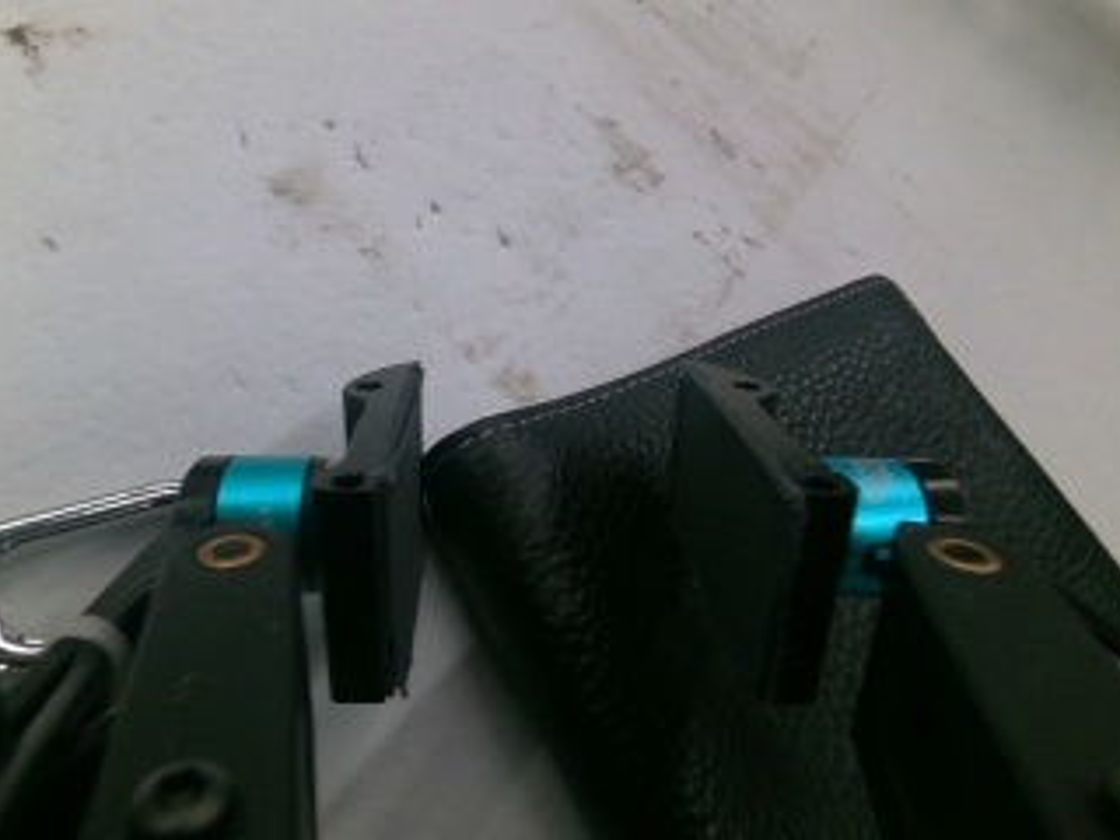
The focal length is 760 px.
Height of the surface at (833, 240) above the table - 0.0 cm.
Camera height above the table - 10.1 cm.
